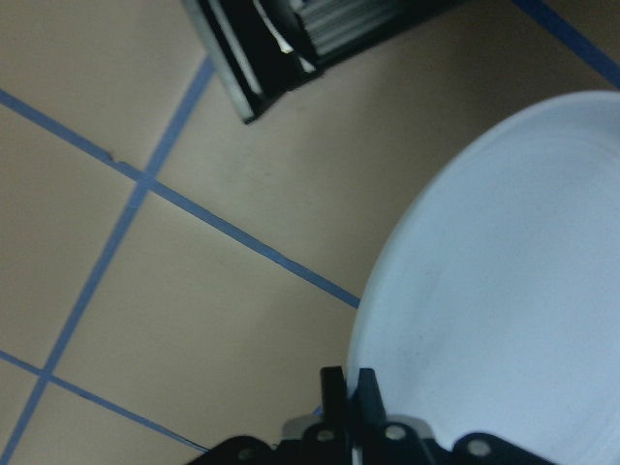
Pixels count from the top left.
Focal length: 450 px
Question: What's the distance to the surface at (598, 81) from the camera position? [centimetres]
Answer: 28.5 centimeters.

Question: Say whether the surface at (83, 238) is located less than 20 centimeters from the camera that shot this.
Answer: No.

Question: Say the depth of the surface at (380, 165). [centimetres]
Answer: 31.9 centimeters.

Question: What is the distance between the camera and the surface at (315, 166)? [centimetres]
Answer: 32.1 centimeters.

